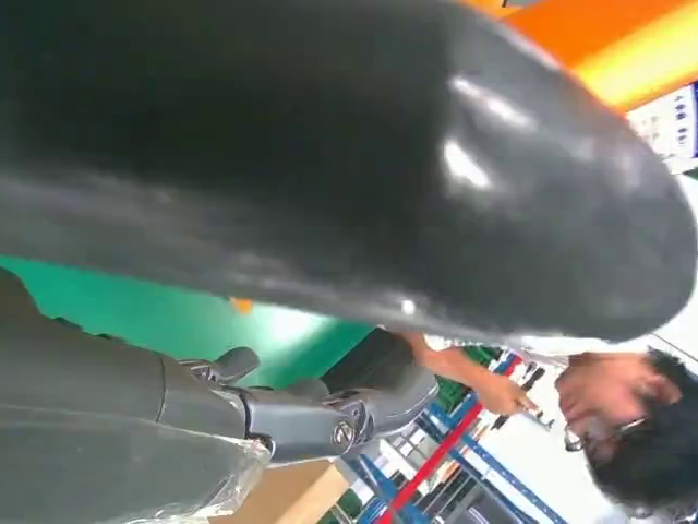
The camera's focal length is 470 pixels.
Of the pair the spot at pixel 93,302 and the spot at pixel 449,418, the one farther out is the spot at pixel 449,418.
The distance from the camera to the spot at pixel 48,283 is 31.4 cm.
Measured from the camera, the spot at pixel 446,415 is 273.6 cm away.
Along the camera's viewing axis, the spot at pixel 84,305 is 34.8 cm out.
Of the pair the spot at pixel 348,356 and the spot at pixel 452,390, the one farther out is the spot at pixel 452,390.
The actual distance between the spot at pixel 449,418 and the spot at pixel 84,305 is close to 263.1 cm.
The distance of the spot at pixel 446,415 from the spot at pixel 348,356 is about 210.6 cm.
